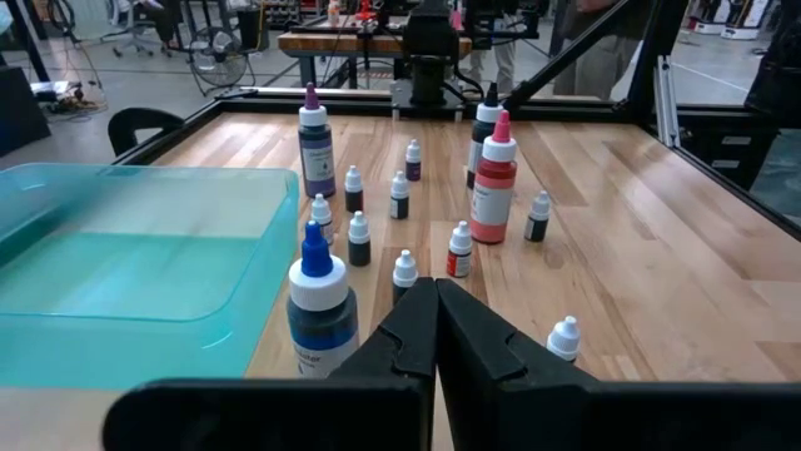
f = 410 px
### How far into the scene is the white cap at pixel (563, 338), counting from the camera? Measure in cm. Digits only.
23.5

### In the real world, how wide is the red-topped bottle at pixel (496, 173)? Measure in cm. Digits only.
3.1

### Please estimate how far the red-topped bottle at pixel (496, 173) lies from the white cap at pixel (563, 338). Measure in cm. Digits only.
15.8

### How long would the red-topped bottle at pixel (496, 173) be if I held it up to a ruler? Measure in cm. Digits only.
11.8

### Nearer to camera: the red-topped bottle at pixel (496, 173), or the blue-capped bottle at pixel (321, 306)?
blue-capped bottle

